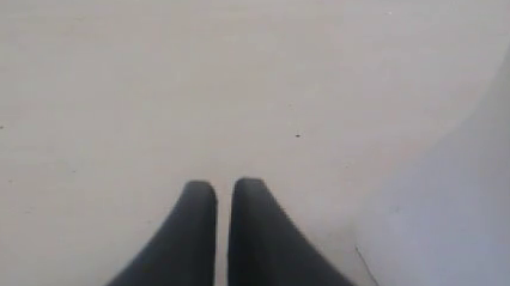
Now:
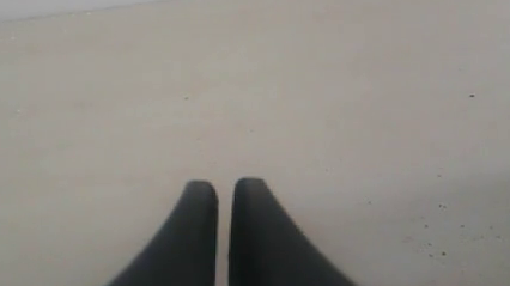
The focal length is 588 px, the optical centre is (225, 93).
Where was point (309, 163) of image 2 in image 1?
[129, 212]
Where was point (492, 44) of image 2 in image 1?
[319, 77]
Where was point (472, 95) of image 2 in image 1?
[296, 134]
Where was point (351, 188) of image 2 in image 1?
hidden
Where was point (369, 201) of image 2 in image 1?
hidden
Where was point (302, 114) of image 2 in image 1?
[127, 150]
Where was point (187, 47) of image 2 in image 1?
[4, 57]
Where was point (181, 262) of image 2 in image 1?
on the gripper
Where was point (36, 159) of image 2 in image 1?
out of view
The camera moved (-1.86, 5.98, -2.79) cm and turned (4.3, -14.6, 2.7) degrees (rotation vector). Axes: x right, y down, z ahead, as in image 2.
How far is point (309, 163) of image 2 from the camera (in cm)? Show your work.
In image 1: (129, 212)
Lens distortion: small
With the camera's turn undone = (129, 212) rotated by (-4.3, 14.6, -2.7) degrees = (286, 259)
Shift in y = 259 − 163 = 96 px
Pixels from centre = 259 − 93 = 166 px
Depth = (focal length × move down − pixels from centre × move ahead) ÷ shift = (588 × 5.98 − 166 × (-2.79)) ÷ 96 = (3516.24 − (-463.14)) ÷ 96 = 3979.38 ÷ 96 = 41.5 cm
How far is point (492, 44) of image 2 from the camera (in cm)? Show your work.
In image 1: (319, 77)
Lens distortion: small
With the camera's turn undone = (319, 77) rotated by (-4.3, 14.6, -2.7) degrees = (483, 113)
Shift in y = 113 − 44 = 69 px
Pixels from centre = 113 − 93 = 20 px
Depth = (focal length × move down − pixels from centre × move ahead) ÷ shift = (588 × 5.98 − 20 × (-2.79)) ÷ 69 = (3516.24 − (-55.8)) ÷ 69 = 3572.04 ÷ 69 = 51.8 cm
